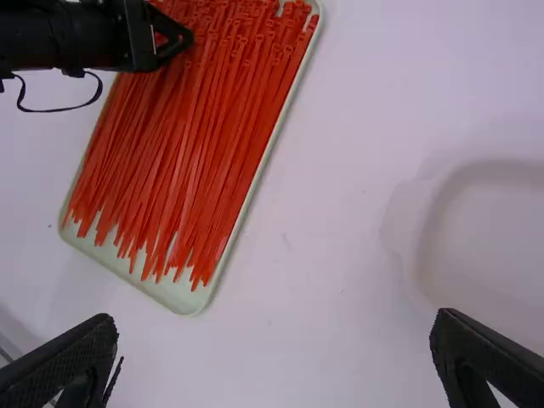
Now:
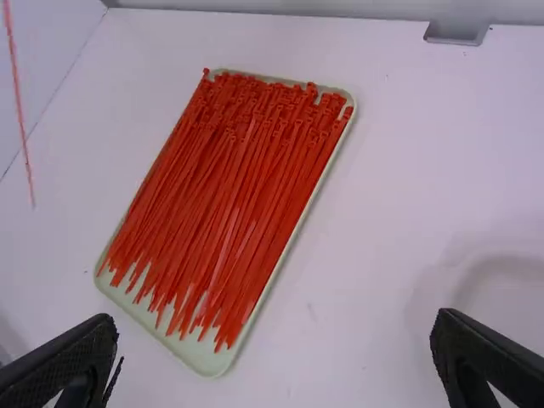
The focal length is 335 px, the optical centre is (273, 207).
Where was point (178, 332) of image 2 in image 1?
[153, 276]
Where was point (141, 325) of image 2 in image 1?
[115, 273]
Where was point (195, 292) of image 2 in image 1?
[165, 234]
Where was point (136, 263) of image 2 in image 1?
[101, 210]
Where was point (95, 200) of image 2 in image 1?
[49, 149]
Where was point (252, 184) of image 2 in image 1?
[214, 113]
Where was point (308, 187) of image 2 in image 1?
[274, 109]
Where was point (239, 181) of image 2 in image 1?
[200, 111]
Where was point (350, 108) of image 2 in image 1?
[316, 16]
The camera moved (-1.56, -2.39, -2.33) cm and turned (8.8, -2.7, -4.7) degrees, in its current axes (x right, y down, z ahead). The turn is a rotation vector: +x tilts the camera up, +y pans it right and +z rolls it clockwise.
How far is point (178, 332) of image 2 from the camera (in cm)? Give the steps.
Match in image 1: (153, 276)
Lens distortion: small
Corrected for the turn = (153, 276) rotated by (-8.8, 2.7, 4.7) degrees = (158, 320)
Parallax in x = 158 - 178 = -20 px
Pixels from centre = 158 - 273 = -115 px
Depth = (focal length * move right - pixels from centre * move ahead) / parallax = (335 * (-1.56) - (-115) * (-2.33)) / (-20) = (-522.6 - 267.95) / (-20) = -790.55 / (-20) = 39.5 cm
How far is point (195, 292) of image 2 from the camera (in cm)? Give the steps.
Match in image 1: (165, 234)
Lens distortion: small
Corrected for the turn = (165, 234) rotated by (-8.8, 2.7, 4.7) degrees = (176, 278)
Parallax in x = 176 - 195 = -19 px
Pixels from centre = 176 - 273 = -97 px
Depth = (focal length * move right - pixels from centre * move ahead) / parallax = (335 * (-1.56) - (-97) * (-2.33)) / (-19) = (-522.6 - 226.01) / (-19) = -748.61 / (-19) = 39.4 cm
